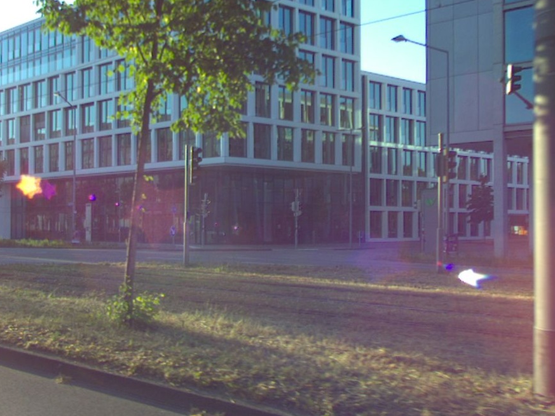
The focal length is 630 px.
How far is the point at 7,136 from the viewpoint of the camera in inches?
2696

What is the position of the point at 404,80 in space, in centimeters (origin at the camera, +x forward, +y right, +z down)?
(7450, 1403, -1393)

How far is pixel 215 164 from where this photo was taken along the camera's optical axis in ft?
167

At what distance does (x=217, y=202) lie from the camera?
55.8 metres

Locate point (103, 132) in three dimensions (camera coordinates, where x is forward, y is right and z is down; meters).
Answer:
(58.49, -16.47, -7.00)

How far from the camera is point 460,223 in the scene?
8176cm

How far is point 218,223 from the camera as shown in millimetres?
55948

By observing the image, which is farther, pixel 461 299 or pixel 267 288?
pixel 267 288

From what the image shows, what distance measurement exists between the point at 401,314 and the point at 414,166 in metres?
67.2

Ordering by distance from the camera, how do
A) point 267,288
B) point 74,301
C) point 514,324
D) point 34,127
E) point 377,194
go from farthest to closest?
point 377,194
point 34,127
point 267,288
point 74,301
point 514,324

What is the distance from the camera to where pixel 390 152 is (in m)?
72.5

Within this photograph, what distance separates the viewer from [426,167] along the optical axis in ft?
252

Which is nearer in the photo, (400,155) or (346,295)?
(346,295)

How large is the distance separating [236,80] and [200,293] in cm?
544

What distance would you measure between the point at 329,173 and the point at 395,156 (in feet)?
50.3

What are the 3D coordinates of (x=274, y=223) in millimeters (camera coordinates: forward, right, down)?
(60431, -410, 1483)

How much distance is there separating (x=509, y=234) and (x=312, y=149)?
22262 millimetres

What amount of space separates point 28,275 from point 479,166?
75.9 m

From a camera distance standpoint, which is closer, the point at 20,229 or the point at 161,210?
the point at 161,210

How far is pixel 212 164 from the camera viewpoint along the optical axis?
168 ft

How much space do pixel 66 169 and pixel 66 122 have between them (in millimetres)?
4731

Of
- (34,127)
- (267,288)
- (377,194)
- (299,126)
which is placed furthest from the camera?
(377,194)

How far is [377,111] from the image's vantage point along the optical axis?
70607 millimetres
